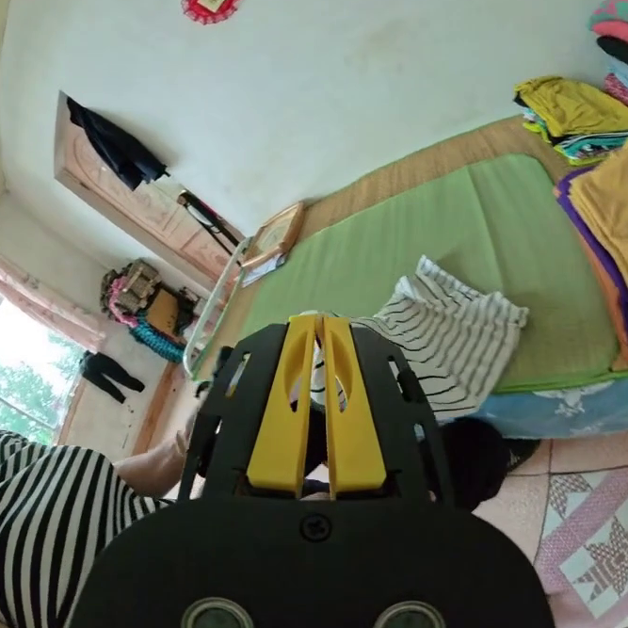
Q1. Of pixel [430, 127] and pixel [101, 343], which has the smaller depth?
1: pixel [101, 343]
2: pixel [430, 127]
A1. 2

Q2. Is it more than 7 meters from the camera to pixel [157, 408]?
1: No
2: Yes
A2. 1

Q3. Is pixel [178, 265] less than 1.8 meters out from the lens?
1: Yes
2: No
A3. 2

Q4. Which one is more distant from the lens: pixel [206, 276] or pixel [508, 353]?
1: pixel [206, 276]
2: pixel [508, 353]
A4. 1

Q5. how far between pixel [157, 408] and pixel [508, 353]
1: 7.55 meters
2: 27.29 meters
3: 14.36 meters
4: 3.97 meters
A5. 4

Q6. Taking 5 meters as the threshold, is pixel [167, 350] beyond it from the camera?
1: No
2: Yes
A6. 1

